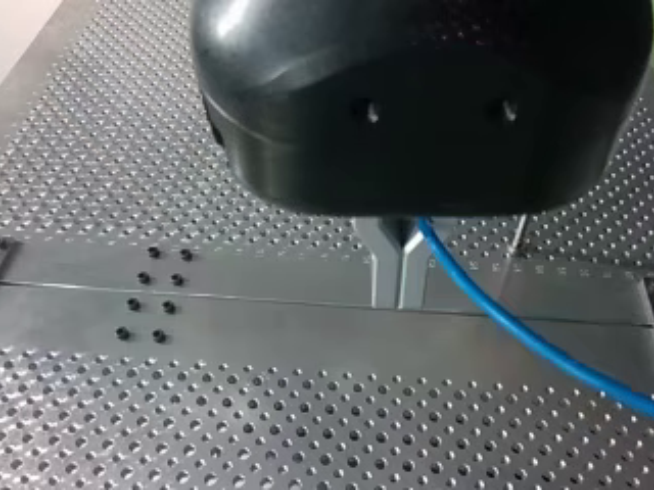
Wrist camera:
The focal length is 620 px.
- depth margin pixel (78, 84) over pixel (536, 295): 0.221 m
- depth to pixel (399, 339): 0.515 m
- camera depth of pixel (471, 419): 0.465 m
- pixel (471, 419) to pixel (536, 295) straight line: 0.141 m
